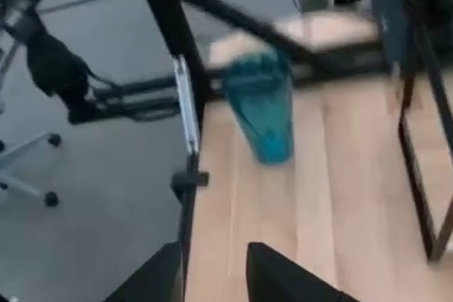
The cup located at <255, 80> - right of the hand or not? yes
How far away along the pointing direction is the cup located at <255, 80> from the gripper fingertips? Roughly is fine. 17 inches
